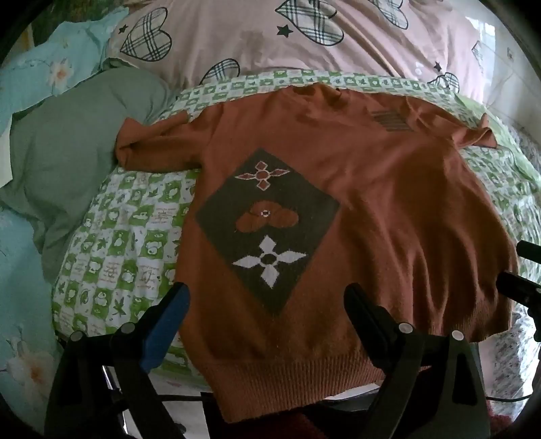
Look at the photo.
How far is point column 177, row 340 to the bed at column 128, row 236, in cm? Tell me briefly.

About 17.1 centimeters, straight-line.

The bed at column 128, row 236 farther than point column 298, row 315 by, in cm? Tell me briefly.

The bed at column 128, row 236 sits 8.3 centimeters further back.

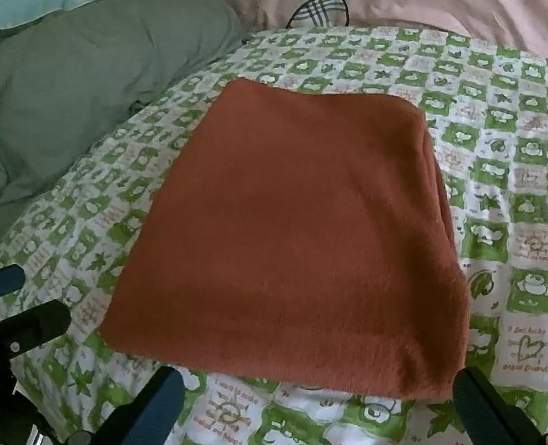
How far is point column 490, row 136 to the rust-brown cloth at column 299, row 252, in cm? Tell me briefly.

About 27.2 centimeters, straight-line.

